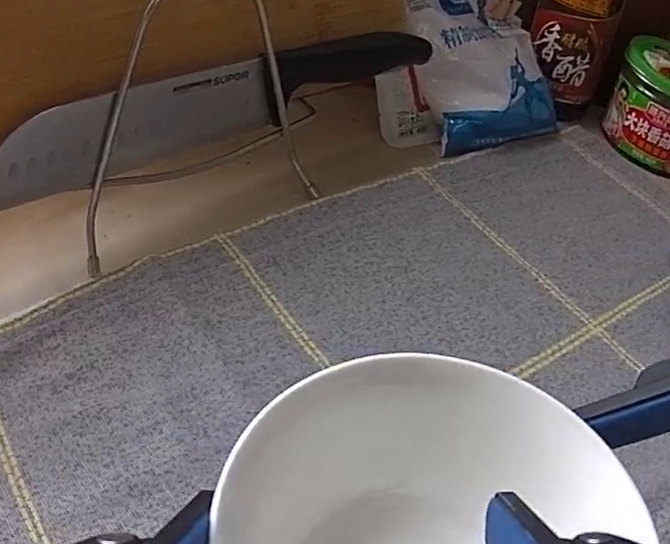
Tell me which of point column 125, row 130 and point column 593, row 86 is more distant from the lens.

Point column 593, row 86 sits farther back.

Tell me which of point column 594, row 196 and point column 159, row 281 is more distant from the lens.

Point column 594, row 196 sits farther back.

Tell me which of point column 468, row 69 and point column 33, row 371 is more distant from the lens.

Point column 468, row 69 sits farther back.

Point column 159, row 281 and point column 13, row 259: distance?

approx 9.1 cm

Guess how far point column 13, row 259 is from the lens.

Approximately 36.0 cm.

